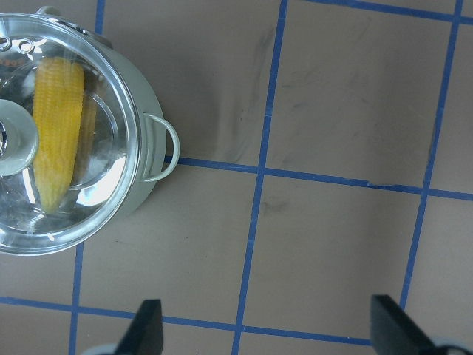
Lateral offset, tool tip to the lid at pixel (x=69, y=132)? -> left by 7.8in
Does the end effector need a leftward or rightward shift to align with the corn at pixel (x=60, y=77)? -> left
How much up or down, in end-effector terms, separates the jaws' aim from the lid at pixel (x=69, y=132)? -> up by 3.4in
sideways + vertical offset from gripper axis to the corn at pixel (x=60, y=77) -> left by 8.1in / up by 5.8in
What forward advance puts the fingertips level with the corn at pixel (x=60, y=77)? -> 8.9in
